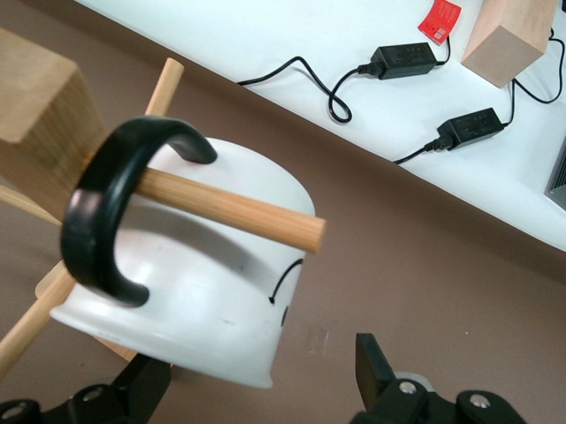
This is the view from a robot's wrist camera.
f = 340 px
Depth reading at point column 60, row 209 (centimeters)? Roughly is fine. Digits only.
=> 11
is point column 267, row 405 nearer to camera compared to point column 301, row 201
=> no
Give the 3D distance separating point column 60, row 209 and point column 539, row 359. In centimeters, please. Roughly is fine. Digits only.
=> 61
